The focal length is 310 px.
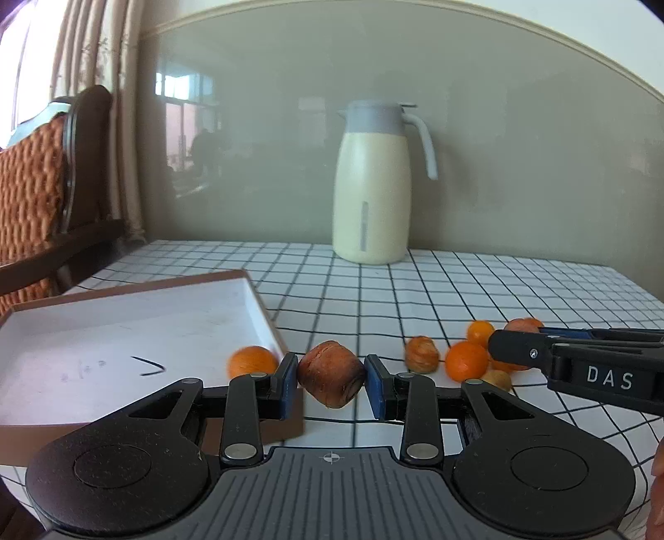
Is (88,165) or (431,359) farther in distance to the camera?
(88,165)

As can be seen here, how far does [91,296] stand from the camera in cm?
28.1

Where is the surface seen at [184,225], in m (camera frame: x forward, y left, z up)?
(0.663, 0.346, 0.145)

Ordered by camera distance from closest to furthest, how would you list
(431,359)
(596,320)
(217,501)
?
(217,501), (431,359), (596,320)

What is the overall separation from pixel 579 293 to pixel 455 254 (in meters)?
0.260

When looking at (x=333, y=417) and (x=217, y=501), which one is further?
(x=333, y=417)

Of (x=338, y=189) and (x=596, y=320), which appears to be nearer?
(x=596, y=320)

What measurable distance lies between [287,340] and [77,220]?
0.565 m

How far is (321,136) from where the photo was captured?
565 millimetres

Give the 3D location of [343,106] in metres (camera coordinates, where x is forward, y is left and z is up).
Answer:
(0.538, -0.024, 0.355)

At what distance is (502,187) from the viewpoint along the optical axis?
561 millimetres

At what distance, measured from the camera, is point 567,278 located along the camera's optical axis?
48.0 cm

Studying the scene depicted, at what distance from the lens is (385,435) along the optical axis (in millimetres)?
197

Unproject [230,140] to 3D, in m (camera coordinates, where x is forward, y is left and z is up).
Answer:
(0.582, 0.214, 0.312)

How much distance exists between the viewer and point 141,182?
628 millimetres

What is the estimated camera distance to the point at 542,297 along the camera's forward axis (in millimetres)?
405

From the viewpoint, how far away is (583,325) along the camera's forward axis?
32.3 cm

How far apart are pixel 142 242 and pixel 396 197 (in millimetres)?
604

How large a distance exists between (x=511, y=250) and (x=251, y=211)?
579mm

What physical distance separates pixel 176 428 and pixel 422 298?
37.5 centimetres

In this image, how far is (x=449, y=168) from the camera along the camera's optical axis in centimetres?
56.2

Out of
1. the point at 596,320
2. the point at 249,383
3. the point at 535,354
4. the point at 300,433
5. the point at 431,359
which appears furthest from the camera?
the point at 596,320

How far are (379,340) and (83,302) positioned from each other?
342 mm
